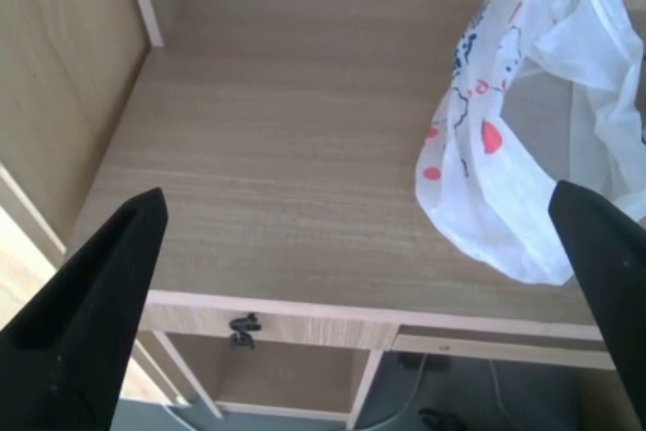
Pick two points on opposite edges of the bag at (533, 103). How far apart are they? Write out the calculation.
Actual size ≈ 19.6 cm
Endpoints: (453, 76), (641, 140)
Size in the image = √((641 − 453)² + (140 − 76)²) = 199 px
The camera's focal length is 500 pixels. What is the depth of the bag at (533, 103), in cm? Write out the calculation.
Distance from the camera = focal length × actual size ÷ size in the image = 500 × 19.6 ÷ 199 = 49.2 cm
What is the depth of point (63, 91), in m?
0.457
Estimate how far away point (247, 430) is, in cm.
102.4
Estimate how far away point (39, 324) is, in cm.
8.6
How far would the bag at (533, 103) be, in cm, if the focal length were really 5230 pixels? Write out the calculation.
Distance from the camera = focal length × actual size ÷ size in the image = 5230 × 19.6 ÷ 199 = 515.1 cm
